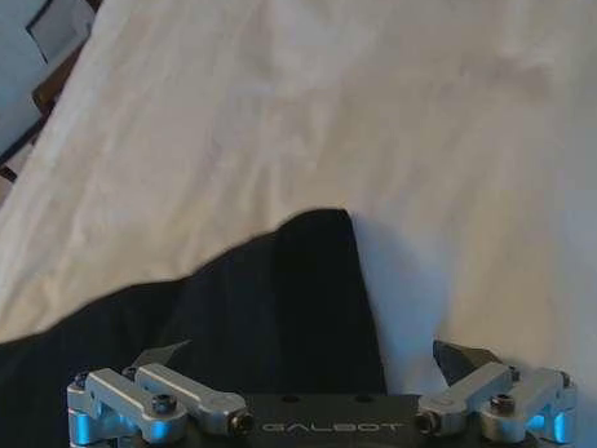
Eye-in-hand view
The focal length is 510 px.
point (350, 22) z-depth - 15.7 in
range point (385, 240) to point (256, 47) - 12.2 in
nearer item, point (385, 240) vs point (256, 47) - point (385, 240)
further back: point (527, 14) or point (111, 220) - point (111, 220)
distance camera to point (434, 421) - 4.8 in
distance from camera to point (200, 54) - 23.0 in
